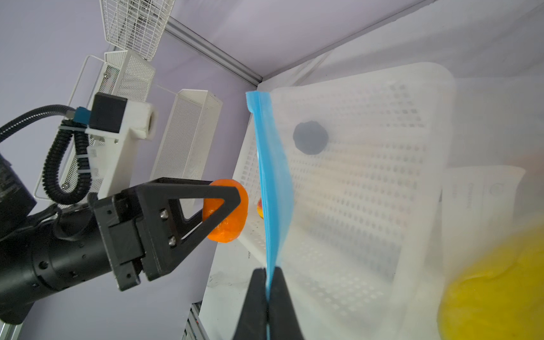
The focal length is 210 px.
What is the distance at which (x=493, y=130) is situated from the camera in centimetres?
24.1

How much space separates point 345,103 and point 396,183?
130mm

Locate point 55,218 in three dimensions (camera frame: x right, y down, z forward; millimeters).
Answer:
(-180, 37, 174)

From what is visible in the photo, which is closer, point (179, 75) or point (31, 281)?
point (31, 281)

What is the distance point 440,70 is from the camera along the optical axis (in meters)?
0.196

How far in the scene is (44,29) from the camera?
0.438 metres

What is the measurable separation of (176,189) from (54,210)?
10.9 centimetres

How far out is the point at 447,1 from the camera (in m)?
0.305

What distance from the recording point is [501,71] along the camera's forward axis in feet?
0.806

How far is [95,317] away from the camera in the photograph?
0.558 m

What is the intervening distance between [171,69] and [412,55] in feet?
1.936

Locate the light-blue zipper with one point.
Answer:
(272,169)

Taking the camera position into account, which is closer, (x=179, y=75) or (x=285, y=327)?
(x=285, y=327)

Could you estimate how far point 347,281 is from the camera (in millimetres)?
328

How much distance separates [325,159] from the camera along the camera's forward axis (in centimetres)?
40.8

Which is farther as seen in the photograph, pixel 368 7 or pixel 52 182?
pixel 368 7

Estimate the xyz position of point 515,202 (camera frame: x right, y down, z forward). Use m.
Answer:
(0.237, 0.029, 0.219)

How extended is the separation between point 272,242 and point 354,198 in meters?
0.307
